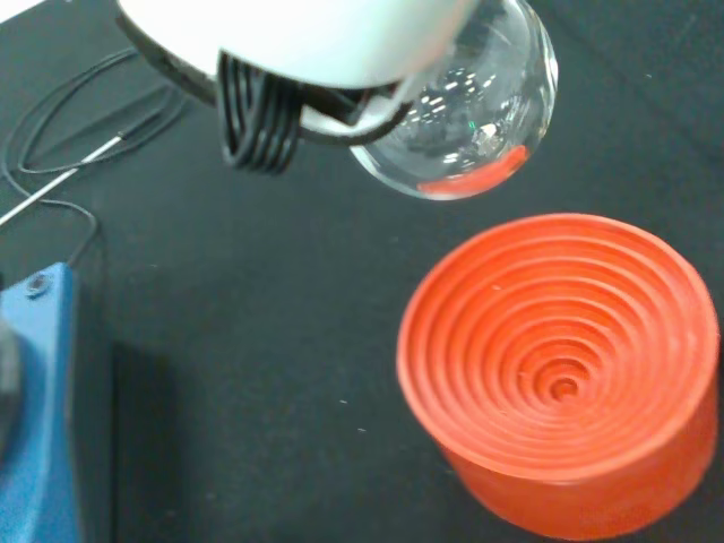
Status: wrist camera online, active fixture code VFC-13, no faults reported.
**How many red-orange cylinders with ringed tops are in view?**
There is one red-orange cylinder with a ringed top.

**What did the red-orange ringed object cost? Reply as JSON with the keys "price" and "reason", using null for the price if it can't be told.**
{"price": null, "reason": "The photo can't show what the object cost."}

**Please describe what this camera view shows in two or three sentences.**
A round clear glass object and a red-orange cylinder with a hollow of concentric ridges in its top are on or above a dark surface. A white device with black ribbed parts reaches in from the top edge. On the left are part of a blue object, a dark cable and a thin pale rod.

**Is pixel (488, 260) at less than 5 in from the camera? Write 1 for yes and 0 for no.**
0

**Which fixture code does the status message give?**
Fixture code VFC-13

**In three-dimensional space, how far apart are pixel (466, 505) and pixel (621, 149)? Use inches. Leave out the unit.**
7.0

**The point at (562, 379) is how far from the camera? Use inches. Leave out the unit.**
9.2

